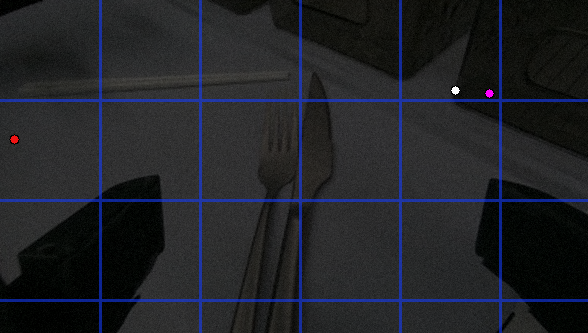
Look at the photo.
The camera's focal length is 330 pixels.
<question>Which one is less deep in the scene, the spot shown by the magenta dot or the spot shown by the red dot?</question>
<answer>spot shown by the magenta dot</answer>
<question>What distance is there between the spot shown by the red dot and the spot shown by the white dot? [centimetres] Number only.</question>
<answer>32.7</answer>
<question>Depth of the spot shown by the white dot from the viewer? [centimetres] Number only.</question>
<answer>20.8</answer>
